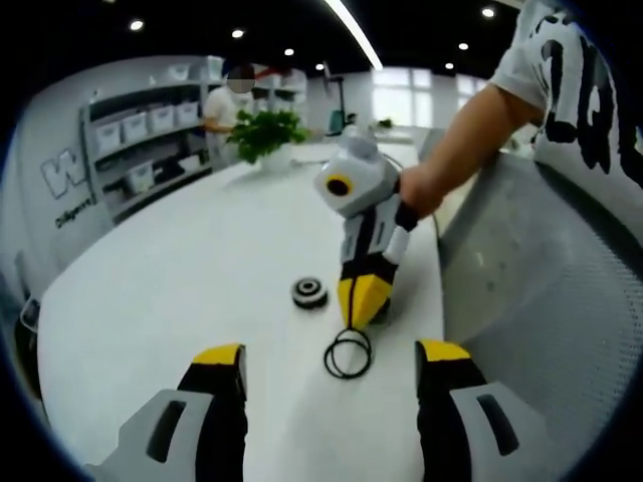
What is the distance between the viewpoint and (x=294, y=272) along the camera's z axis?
29.9 centimetres

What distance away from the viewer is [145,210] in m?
0.743

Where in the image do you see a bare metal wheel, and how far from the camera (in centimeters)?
[309,293], 23.6 centimeters

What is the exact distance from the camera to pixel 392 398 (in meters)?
0.143

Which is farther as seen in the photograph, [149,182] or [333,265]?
[149,182]

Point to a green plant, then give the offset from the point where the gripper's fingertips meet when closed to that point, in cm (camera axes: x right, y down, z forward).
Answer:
(266, 132), offset (-23.8, -50.7, 60.5)

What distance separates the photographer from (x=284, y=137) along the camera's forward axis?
0.756 m

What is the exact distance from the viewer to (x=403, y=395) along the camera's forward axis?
5.63 inches

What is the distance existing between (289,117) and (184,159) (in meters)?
2.073

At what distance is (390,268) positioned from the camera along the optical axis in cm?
18.3

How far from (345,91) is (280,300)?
5.379m

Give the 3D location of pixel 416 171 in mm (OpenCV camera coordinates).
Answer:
(109, -93, 233)

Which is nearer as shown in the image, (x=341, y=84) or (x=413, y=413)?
(x=413, y=413)

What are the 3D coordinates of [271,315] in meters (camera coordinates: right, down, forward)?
(-0.064, 0.079, 0.233)

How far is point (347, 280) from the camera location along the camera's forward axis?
0.203 meters

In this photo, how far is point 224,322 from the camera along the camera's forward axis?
22.4 cm

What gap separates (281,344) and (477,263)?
265mm

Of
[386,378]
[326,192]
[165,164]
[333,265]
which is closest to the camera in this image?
[386,378]

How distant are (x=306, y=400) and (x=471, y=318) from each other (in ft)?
0.658
